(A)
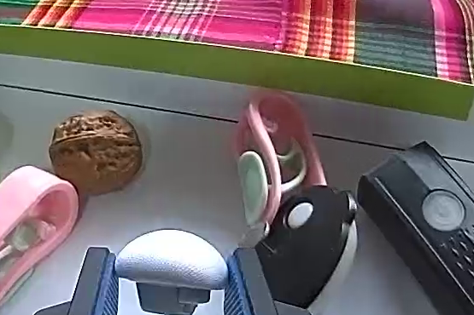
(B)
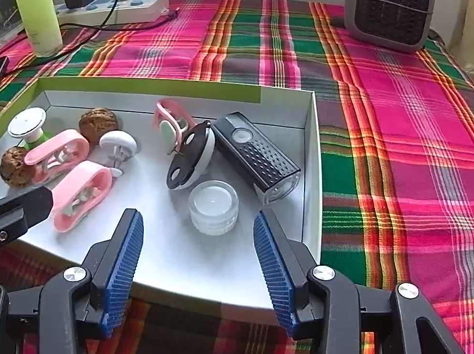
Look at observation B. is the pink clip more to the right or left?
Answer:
Left.
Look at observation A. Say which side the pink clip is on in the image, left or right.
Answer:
Left.
